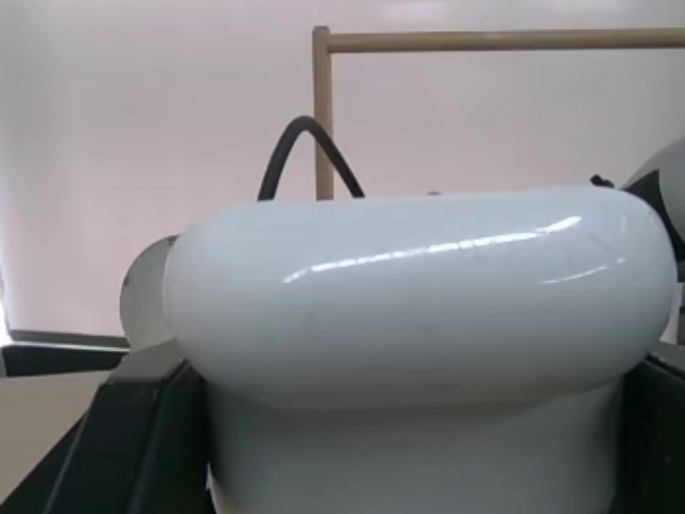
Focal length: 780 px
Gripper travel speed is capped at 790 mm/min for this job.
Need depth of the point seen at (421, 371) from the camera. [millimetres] 78
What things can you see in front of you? A glossy white rounded object, a tan frame, a black curved cable-like loop, dark gripper parts and a pale wall.
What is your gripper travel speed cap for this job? 790 mm/min
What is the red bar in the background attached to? The bar isn't red; it's tan, joined to a tan upright post.
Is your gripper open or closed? Open, with its dark jaws spread apart.
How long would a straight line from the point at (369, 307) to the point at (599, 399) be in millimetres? 32
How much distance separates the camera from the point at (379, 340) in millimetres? 77
